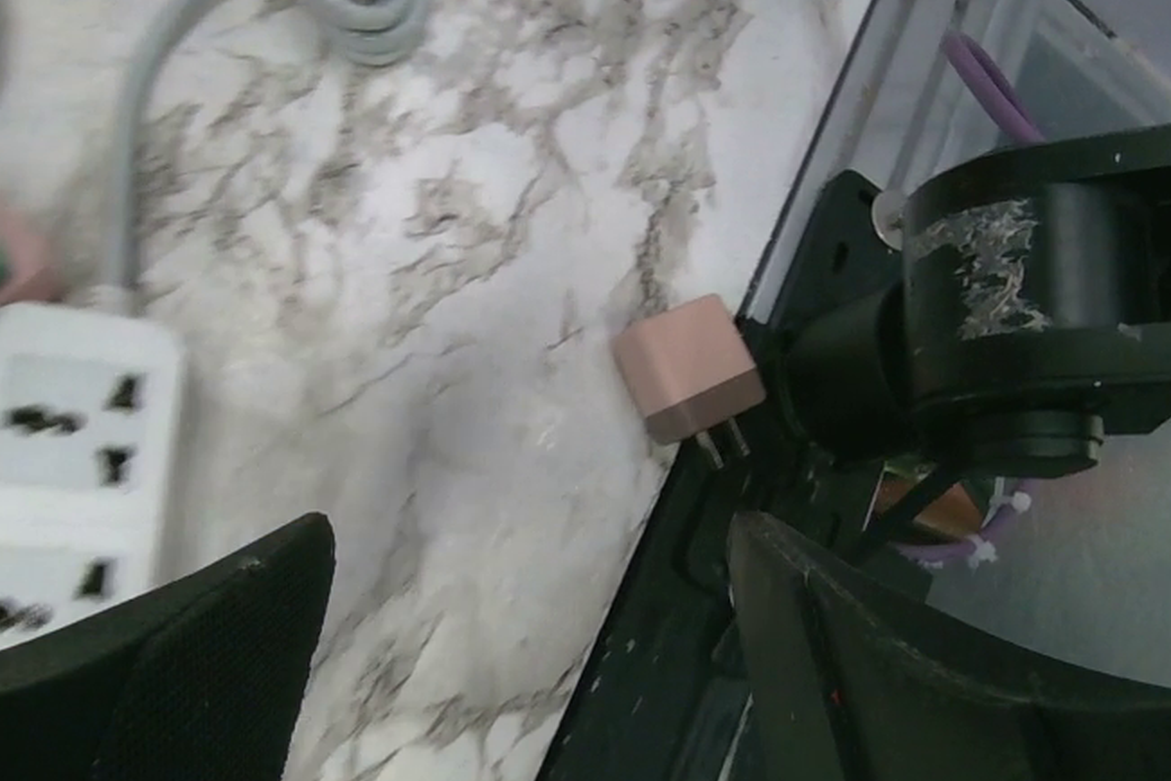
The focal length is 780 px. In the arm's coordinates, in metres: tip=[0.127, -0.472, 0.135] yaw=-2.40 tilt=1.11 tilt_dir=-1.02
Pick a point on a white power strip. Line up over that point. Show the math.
White power strip: at (76, 378)
Where the gripper would land: (412, 556)
Error right in the image ≈ -0.096 m
Error up in the image ≈ 0.043 m
Image right, in the arm's axes = (cos(yaw), sin(yaw)) = (cos(-2.40), sin(-2.40)) = (-0.737, -0.675)
Image up, in the arm's axes = (-sin(yaw), cos(yaw)) = (0.675, -0.737)
Move = error right · image right + error up · image up = -0.096 · (-0.737, -0.675) + 0.043 · (0.675, -0.737) = (0.100, 0.033) m
Goal = tip + move = (0.127, -0.472) + (0.100, 0.033) = (0.227, -0.439) m
Length of the move = √(0.100² + 0.033²) = 0.105 m
Lined up before the move (within 0.02 m)? 0.105 ≥ 0.02, so no
